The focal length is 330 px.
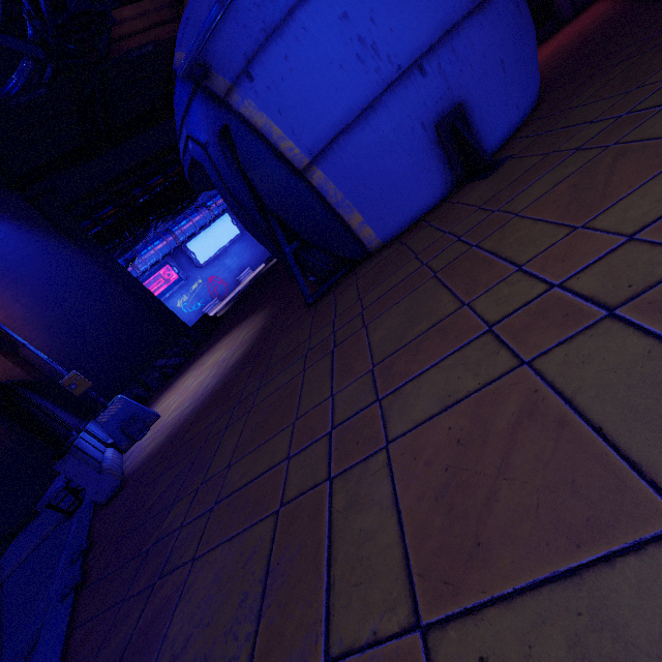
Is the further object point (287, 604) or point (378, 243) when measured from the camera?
point (378, 243)

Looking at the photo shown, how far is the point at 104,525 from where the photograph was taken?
4586mm

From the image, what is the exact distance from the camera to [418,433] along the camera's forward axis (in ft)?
6.11

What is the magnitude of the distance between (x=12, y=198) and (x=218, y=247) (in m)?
25.3

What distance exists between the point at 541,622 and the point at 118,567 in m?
3.85

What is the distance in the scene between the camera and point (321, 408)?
9.41ft

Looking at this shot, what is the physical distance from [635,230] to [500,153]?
12.6 feet

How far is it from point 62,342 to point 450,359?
17.4 meters

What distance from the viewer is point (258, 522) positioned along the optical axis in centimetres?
226

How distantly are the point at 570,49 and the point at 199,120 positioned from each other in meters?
8.35

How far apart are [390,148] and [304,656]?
17.1 ft

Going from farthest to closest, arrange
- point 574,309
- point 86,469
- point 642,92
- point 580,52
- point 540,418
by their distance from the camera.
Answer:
point 580,52, point 86,469, point 642,92, point 574,309, point 540,418

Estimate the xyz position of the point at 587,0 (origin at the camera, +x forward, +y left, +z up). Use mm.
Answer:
(10969, -8484, 10952)

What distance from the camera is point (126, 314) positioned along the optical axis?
51.5 feet

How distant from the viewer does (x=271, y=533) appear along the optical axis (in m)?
2.08

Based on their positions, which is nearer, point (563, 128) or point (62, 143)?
point (563, 128)

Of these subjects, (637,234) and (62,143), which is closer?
(637,234)

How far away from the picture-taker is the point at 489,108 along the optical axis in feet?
15.9

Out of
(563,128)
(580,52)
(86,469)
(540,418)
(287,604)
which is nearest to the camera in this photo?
(540,418)

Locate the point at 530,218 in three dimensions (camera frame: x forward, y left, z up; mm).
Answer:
(2844, -1711, 964)

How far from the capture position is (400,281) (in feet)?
12.6

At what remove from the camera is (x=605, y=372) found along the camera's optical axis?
1394 mm

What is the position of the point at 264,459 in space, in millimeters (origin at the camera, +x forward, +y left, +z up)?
(2871, 579, -1117)
